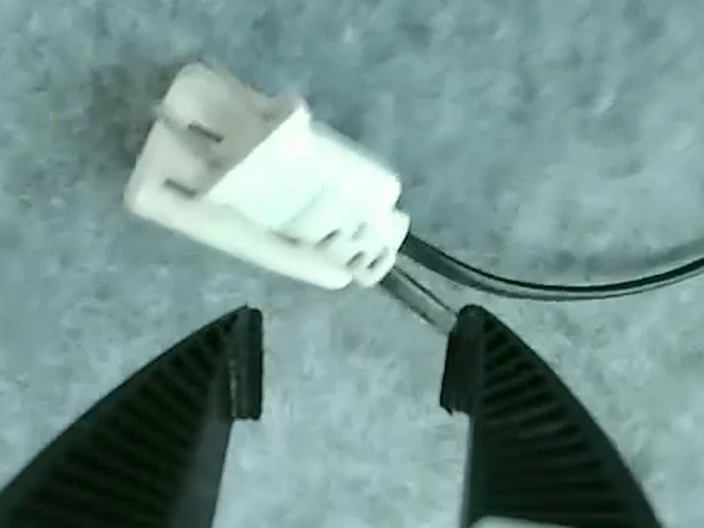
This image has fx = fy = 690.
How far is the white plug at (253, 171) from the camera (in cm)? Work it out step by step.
Real size ≈ 5.8 cm
Edge pixels: (152, 131), (404, 231)
Apparent size = √((404 - 152)² + (231 - 131)²) = 271 px
Depth = focal length · real size / apparent size = 690 · 5.8 / 271 = 14.8 cm
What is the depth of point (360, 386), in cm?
17.5
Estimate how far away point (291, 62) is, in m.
0.15
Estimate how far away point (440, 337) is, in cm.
17.4
